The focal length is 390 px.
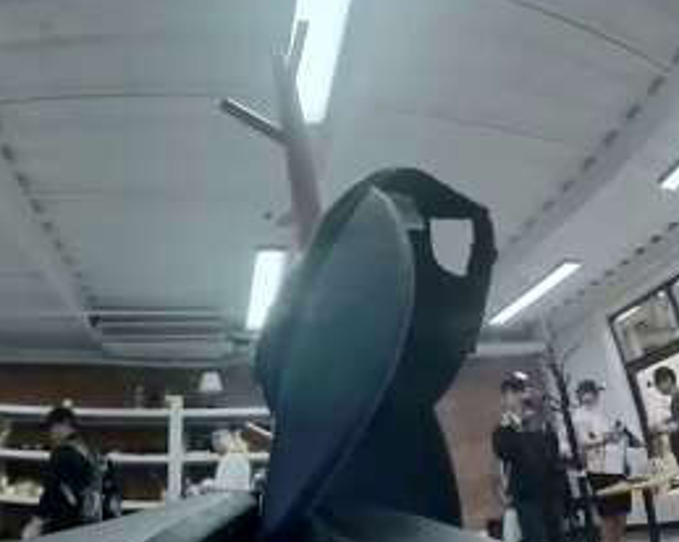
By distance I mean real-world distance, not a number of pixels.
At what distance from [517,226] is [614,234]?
102.7 centimetres

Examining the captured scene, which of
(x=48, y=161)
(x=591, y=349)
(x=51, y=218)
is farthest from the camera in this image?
(x=591, y=349)

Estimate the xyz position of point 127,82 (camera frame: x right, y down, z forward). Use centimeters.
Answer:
(-94.3, -89.6, 157.1)

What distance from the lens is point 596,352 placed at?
4032 mm

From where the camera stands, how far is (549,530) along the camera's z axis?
1.964 m

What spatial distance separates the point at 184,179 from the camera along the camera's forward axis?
2.158m

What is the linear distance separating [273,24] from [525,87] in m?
1.299

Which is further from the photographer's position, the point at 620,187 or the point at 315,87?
the point at 620,187

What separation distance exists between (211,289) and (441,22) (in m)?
2.589

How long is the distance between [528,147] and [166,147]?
6.885ft

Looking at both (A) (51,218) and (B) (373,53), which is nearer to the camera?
(B) (373,53)

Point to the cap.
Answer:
[368, 341]

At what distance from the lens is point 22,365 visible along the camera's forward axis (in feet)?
10.550

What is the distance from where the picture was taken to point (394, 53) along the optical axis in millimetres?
1705

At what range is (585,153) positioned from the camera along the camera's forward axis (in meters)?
2.408

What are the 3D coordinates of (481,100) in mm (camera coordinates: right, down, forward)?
(750, -887, 1992)

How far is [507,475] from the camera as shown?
7.310ft

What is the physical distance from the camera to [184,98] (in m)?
1.716
